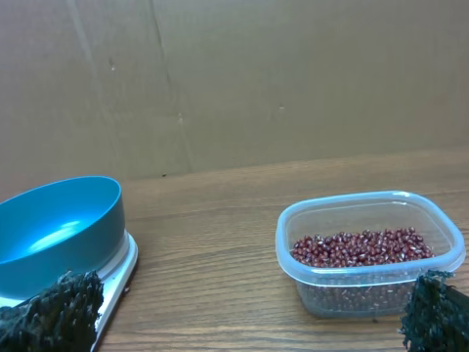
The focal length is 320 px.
Which sideways move, left or right, gets the gripper away from the white scale near (114, 273)?
(A) right
(B) left
Answer: A
Can you tell me whether the blue bowl near (51, 231) is more than 21 cm from the gripper's fingertips in a straight line?
(A) No
(B) Yes
Answer: B
Would the fingertips end up beyond the white scale near (114, 273) if the gripper moved forward exactly 50 cm?
(A) Yes
(B) No
Answer: A
